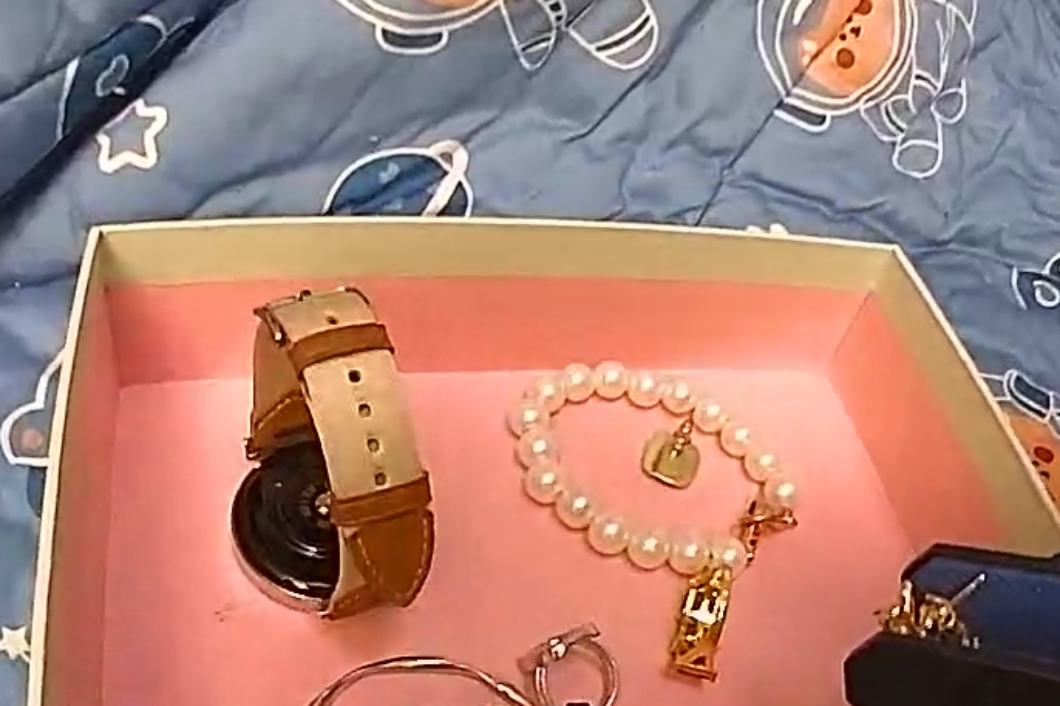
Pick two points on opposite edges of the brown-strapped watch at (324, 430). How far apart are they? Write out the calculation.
True size ≈ 6.1 cm
Edges: (311, 293), (343, 619)
Size in the image = √((343 − 311)² + (619 − 293)²) = 328 px
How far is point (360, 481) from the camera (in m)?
0.155
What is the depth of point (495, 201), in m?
0.272
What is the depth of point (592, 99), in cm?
27.1
